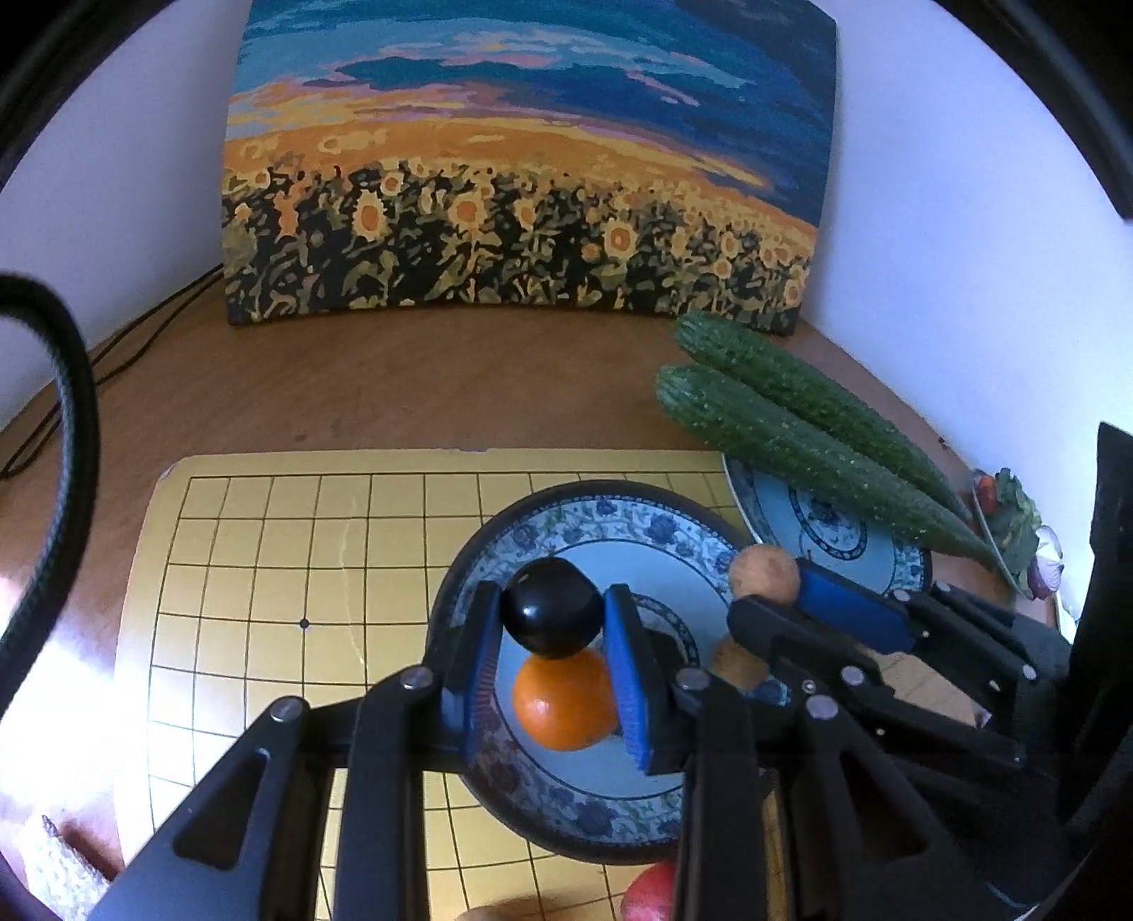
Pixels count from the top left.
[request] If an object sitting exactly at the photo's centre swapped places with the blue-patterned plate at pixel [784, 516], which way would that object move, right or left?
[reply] right
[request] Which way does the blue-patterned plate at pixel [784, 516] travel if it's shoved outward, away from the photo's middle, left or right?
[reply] right
